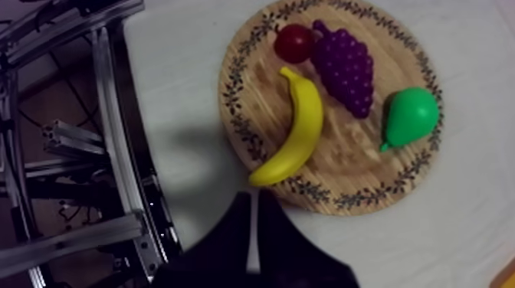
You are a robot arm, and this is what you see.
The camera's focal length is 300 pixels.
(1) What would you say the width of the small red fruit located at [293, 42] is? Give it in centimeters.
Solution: 4.5 cm, roughly.
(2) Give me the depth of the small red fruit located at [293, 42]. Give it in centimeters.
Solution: The depth is 33.3 cm.
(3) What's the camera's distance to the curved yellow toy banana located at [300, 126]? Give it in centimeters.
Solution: Around 31.4 cm.
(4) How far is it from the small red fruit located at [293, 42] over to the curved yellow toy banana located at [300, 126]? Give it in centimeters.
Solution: Around 10.2 cm, point to point.
